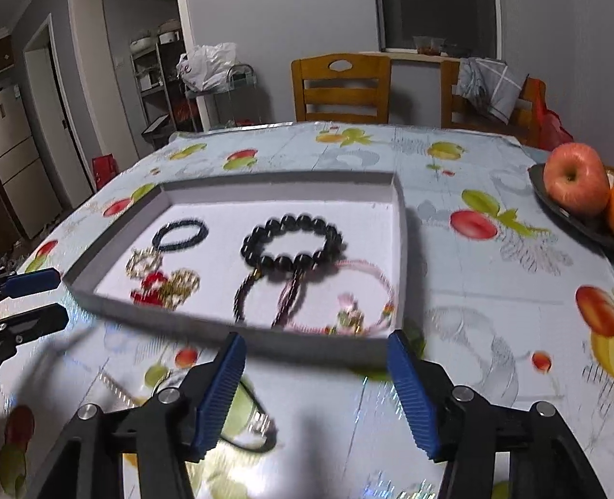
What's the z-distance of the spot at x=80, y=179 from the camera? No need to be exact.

258 cm.

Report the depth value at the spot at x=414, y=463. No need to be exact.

11 cm.

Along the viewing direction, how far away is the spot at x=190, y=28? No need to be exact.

112 cm.

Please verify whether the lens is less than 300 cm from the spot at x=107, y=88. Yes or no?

Yes.

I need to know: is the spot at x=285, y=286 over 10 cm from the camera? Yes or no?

Yes.

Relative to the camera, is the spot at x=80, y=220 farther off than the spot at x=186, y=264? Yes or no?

Yes.

